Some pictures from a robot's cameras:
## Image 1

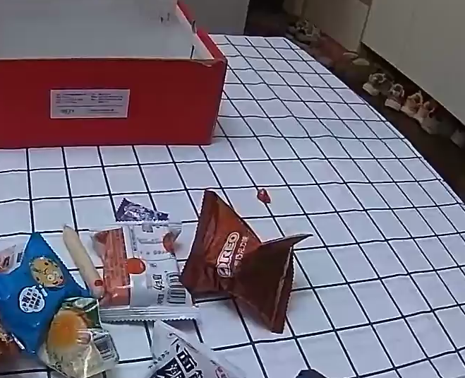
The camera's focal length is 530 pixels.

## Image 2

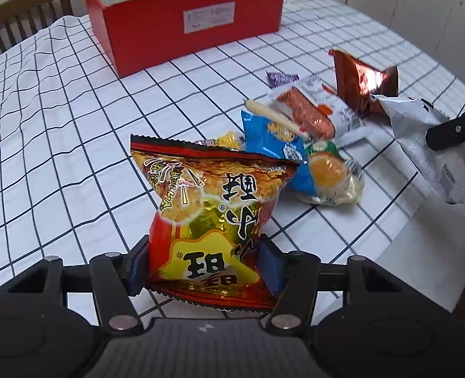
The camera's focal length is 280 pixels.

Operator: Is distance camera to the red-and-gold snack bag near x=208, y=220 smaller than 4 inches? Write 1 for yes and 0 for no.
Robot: 0
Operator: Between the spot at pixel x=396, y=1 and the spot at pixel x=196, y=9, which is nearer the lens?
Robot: spot at pixel x=196, y=9
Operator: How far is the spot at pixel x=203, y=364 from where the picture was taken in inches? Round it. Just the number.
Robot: 2
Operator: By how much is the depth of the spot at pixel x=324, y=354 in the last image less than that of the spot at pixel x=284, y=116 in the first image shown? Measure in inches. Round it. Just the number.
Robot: 25
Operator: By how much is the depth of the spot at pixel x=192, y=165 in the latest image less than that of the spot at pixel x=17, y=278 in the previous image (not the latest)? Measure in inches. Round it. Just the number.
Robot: 8
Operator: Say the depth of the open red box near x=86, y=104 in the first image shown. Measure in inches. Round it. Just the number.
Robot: 20
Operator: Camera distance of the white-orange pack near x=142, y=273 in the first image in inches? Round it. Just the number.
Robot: 15
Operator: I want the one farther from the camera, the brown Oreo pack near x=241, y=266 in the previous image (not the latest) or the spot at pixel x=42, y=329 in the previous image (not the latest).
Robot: brown Oreo pack near x=241, y=266 in the previous image (not the latest)
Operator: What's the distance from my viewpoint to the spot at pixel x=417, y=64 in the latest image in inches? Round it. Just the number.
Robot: 16
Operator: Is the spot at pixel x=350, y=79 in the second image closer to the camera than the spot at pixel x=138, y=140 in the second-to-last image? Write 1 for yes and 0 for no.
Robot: 1
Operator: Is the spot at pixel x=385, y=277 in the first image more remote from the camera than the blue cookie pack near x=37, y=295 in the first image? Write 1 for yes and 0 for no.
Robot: 1
